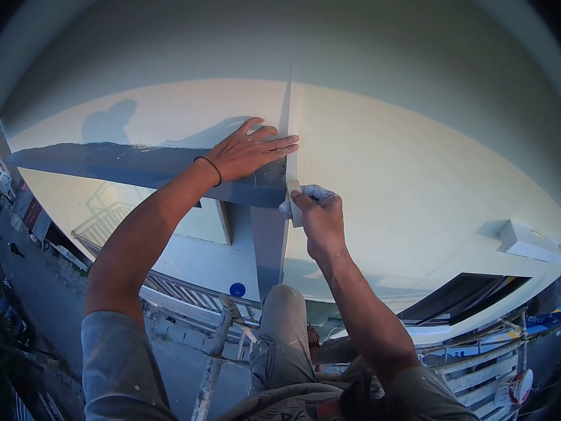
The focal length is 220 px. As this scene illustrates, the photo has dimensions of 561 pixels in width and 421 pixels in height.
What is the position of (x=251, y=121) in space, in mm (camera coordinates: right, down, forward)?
(-57, -178, 402)

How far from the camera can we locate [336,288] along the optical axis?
1.027 ft

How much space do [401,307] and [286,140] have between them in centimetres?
132.6

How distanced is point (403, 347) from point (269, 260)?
1.935ft

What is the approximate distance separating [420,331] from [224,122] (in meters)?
2.76

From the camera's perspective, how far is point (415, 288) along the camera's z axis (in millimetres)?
918

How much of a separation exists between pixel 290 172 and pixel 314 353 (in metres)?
0.87

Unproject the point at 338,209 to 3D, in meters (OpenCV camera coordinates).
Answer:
(0.087, -0.001, 0.318)

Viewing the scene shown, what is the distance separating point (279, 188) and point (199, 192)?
0.16 metres

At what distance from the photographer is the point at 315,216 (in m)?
0.30

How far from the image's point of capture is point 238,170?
38.7 cm

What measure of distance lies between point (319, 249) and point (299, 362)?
0.37m

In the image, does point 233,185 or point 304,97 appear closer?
point 304,97

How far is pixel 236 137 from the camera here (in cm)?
38.9

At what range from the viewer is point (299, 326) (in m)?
0.51

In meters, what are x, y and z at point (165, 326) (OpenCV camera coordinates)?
(-4.195, 4.181, 6.200)

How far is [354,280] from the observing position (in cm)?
29.5

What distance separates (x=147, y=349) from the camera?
0.17 meters

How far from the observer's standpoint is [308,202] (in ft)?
1.04
